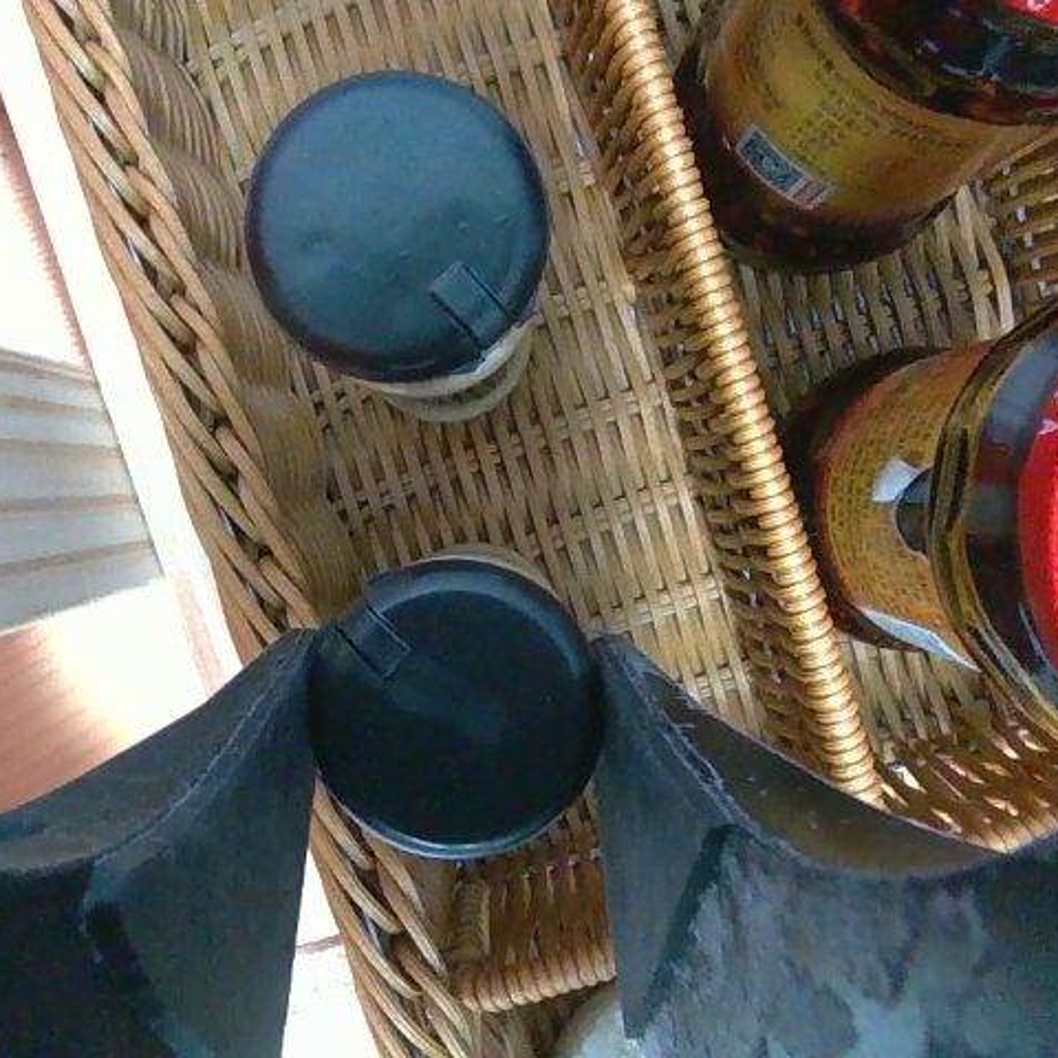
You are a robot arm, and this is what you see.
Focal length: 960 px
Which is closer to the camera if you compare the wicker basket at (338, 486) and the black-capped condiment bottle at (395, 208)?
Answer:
Of the black-capped condiment bottle at (395, 208) and the wicker basket at (338, 486), the one nearer the lens is the black-capped condiment bottle.
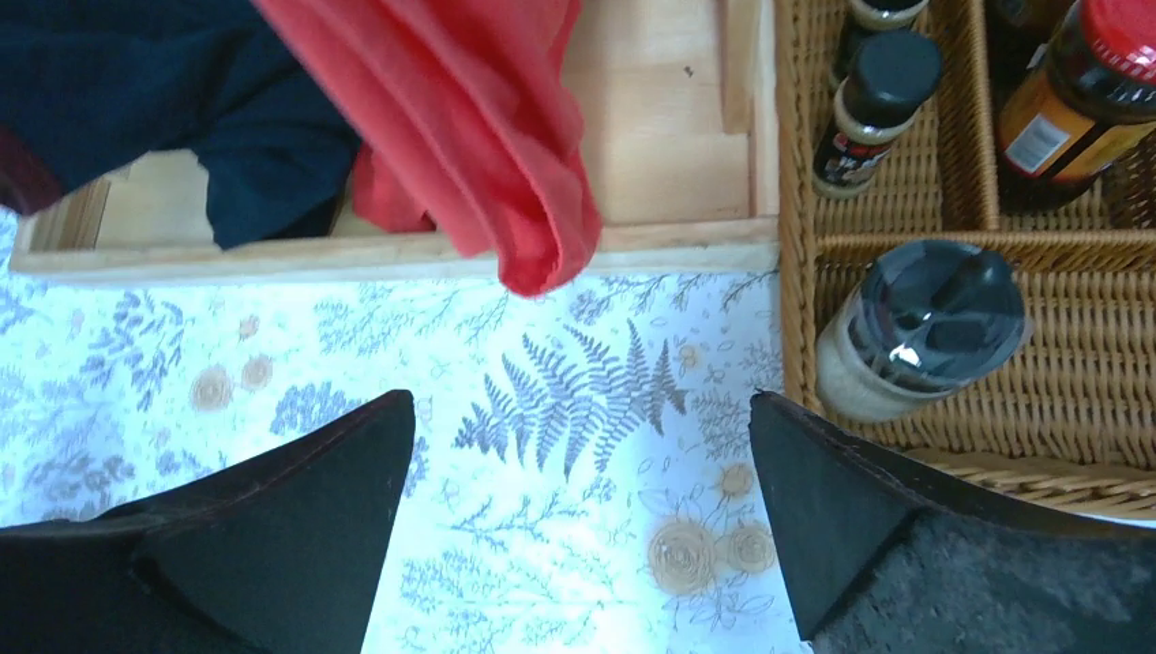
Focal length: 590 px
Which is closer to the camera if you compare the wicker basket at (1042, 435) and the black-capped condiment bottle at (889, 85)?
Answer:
Of the black-capped condiment bottle at (889, 85) and the wicker basket at (1042, 435), the one nearer the lens is the black-capped condiment bottle.
